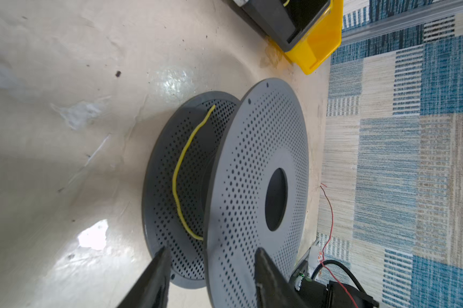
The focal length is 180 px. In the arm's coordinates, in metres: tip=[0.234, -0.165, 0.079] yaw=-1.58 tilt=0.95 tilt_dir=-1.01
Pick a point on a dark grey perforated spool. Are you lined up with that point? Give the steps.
Dark grey perforated spool: pixel (165, 232)
Spot straight below the gripper: (210, 258)
Gap right in the picture: about 0.016 m (measured parallel to the ground, though from here the point appears left of the landing spot)
Gap up in the picture: about -0.009 m (measured parallel to the ground, though from here the point appears above the landing spot)
Picture right, in the arm's axes = (cos(yaw), sin(yaw)) = (cos(-1.58), sin(-1.58)) = (-0.009, -1.000)
Picture up, in the arm's axes = (-sin(yaw), cos(yaw)) = (1.000, -0.009)
Move = gap right * picture right + gap up * picture up = 0.016 * (-0.009, -1.000) + (-0.009) * (1.000, -0.009) = (-0.009, -0.016) m
Target = tip + move = (0.234, -0.165) + (-0.009, -0.016) = (0.225, -0.181) m
Length of the move = sqrt((-0.009)^2 + (-0.016)^2) = 0.018 m
Lined up (within 0.02 m)? 0.018 < 0.02, so yes
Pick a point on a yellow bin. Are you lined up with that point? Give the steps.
Yellow bin: pixel (320, 41)
Spot straight below the gripper: (210, 258)
Gap right in the picture: about 0.317 m
Gap up in the picture: about 0.244 m
Picture right, in the arm's axes = (cos(yaw), sin(yaw)) = (cos(-1.58), sin(-1.58)) = (-0.009, -1.000)
Picture up, in the arm's axes = (-sin(yaw), cos(yaw)) = (1.000, -0.009)
Move = gap right * picture right + gap up * picture up = 0.317 * (-0.009, -1.000) + 0.244 * (1.000, -0.009) = (0.241, -0.319) m
Target = tip + move = (0.234, -0.165) + (0.241, -0.319) = (0.475, -0.484) m
Length of the move = sqrt(0.241^2 + (-0.319)^2) = 0.400 m
Lined up (within 0.02 m)? 0.400 >= 0.02, so no
